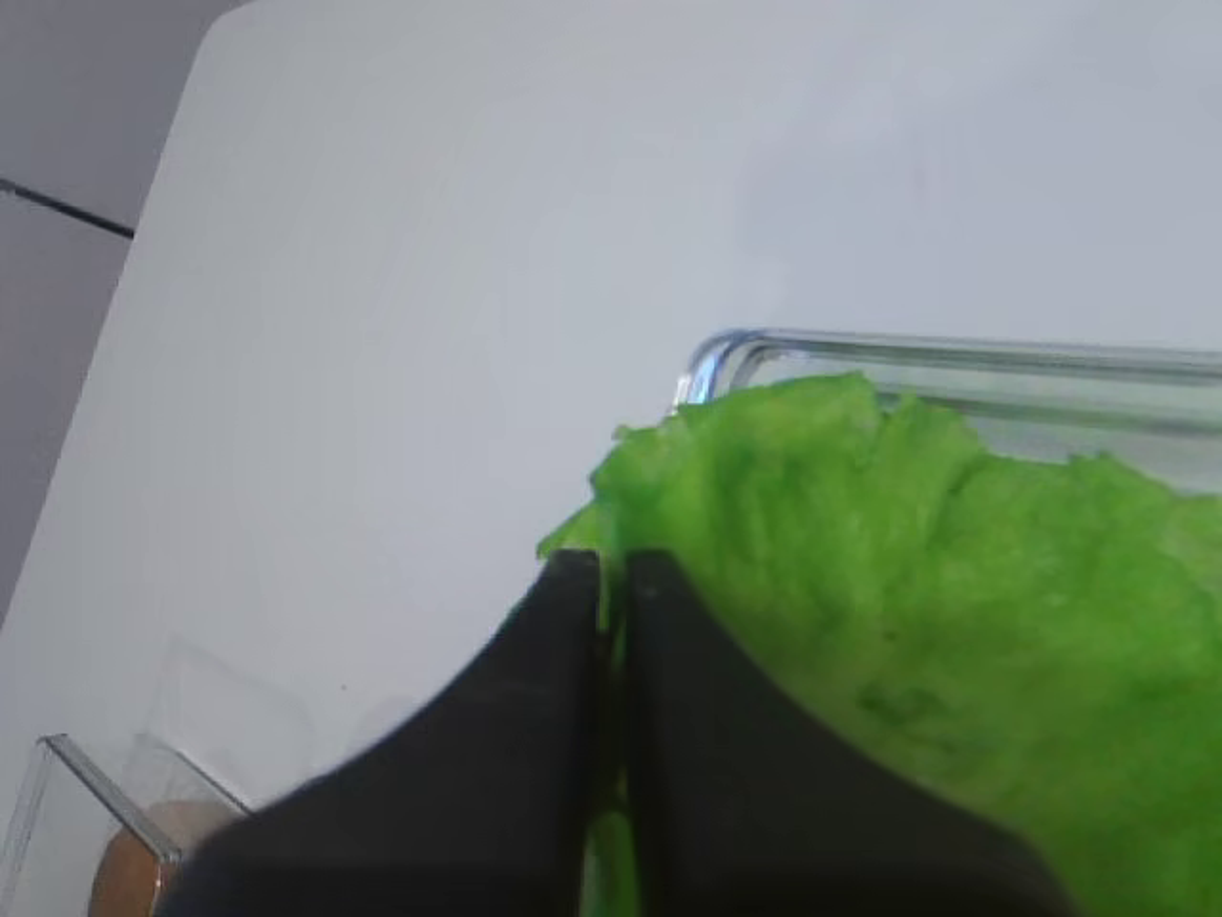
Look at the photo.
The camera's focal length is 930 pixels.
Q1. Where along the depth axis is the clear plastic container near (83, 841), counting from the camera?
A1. 41 centimeters from the camera.

